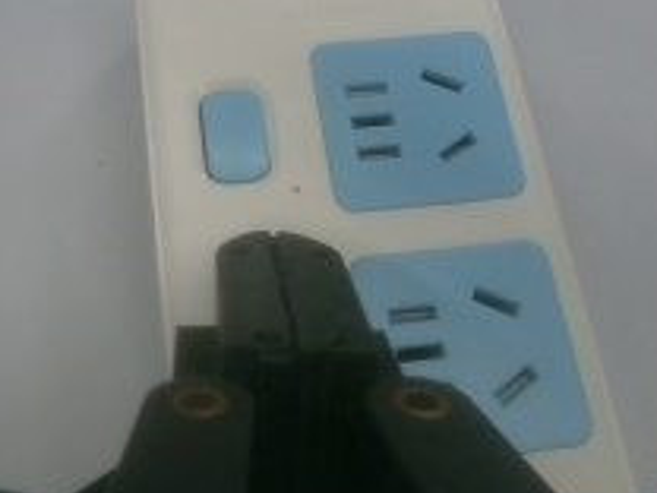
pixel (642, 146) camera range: 17 cm
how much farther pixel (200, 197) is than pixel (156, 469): 6 cm
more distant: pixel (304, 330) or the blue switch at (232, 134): the blue switch at (232, 134)
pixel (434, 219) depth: 12 cm
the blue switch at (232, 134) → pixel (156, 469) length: 8 cm
